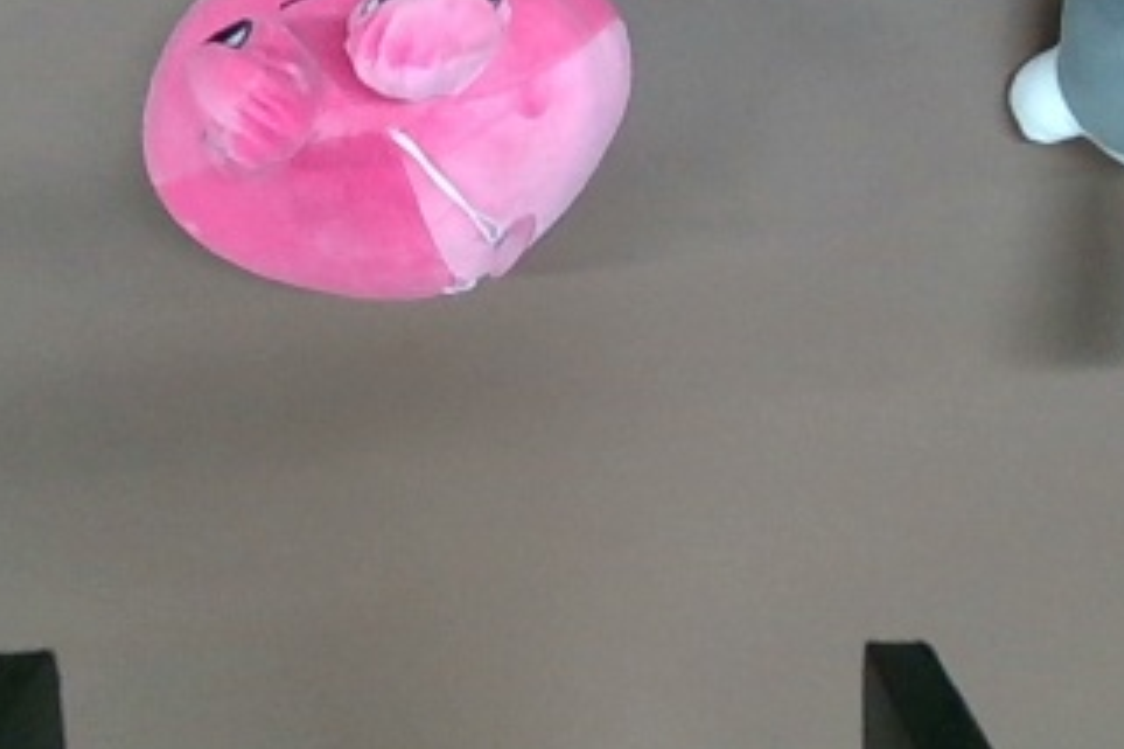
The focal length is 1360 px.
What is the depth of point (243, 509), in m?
0.643
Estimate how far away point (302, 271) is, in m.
0.521
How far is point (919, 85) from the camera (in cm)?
60.3
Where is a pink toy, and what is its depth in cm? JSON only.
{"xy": [386, 99], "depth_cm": 45.2}
